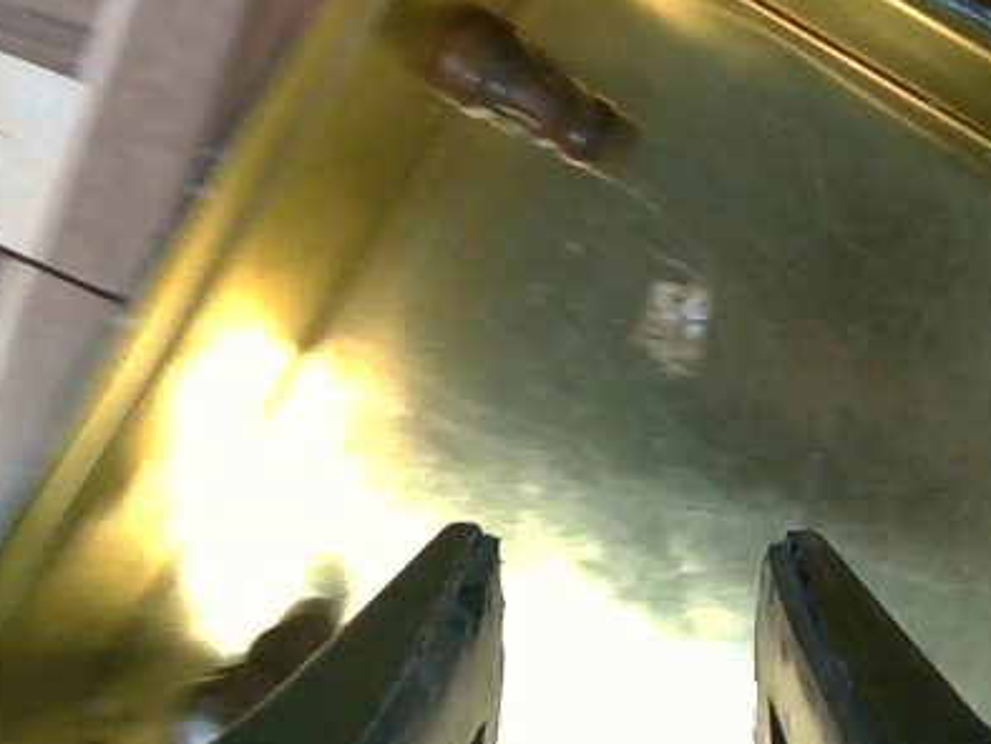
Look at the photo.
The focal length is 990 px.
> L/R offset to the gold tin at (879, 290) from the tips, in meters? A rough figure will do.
Looks like 0.04 m right.
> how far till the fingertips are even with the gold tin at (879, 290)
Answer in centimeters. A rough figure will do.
6 cm along the approach axis.
